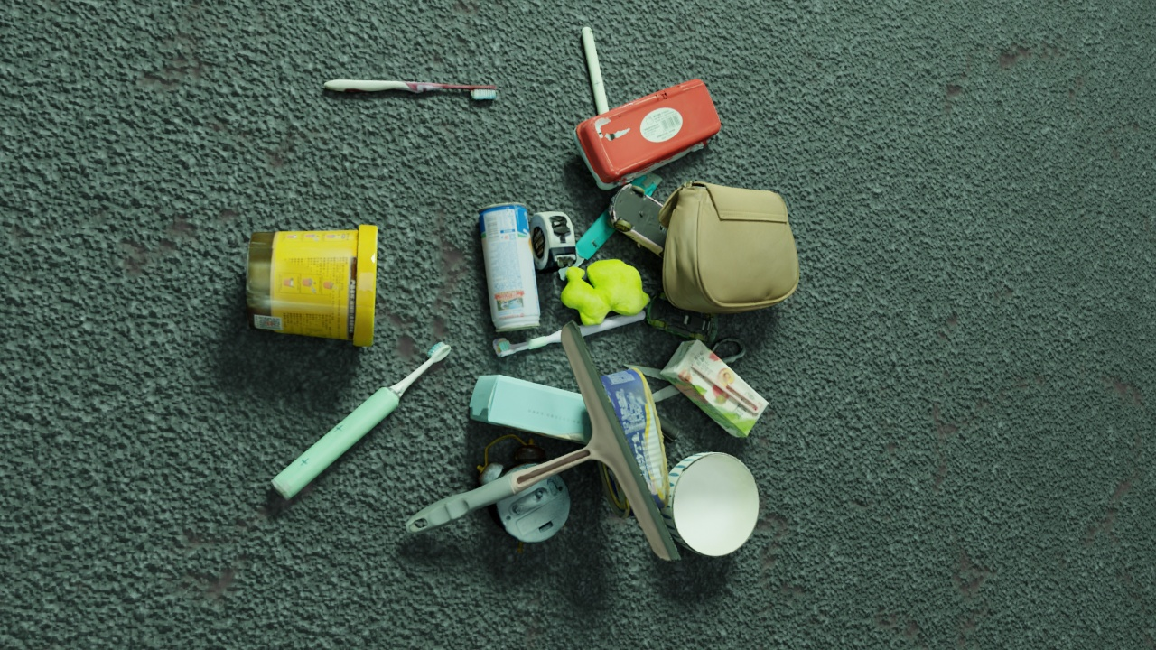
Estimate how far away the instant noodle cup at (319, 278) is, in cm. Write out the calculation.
Opposite edges: (246, 285), (375, 285)
Physical size ≈ 12.4 cm
Size in the image = 375 - 246 = 129 px
Focal length ≈ 830 px
Depth = focal length · physical size / size in the image = 830 · 12.4 / 129 = 79.8 cm
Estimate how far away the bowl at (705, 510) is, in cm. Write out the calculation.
Opposite edges: (710, 452), (710, 556)
Physical size ≈ 12.1 cm
Size in the image = 556 - 452 = 104 px
Depth = focal length · physical size / size in the image = 830 · 12.1 / 104 = 96.6 cm
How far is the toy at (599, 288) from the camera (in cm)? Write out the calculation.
Opposite edges: (560, 296), (649, 296)
Physical size ≈ 10.2 cm
Size in the image = 649 - 560 = 89 px
Depth = focal length · physical size / size in the image = 830 · 10.2 / 89 = 95.1 cm
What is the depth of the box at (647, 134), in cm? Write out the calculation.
Opposite edges: (583, 160), (714, 106)
Physical size ≈ 16.8 cm
Size in the image = √((714 - 583)² + (160 - 106)²) = 142 px
Depth = focal length · physical size / size in the image = 830 · 16.8 / 142 = 98.2 cm
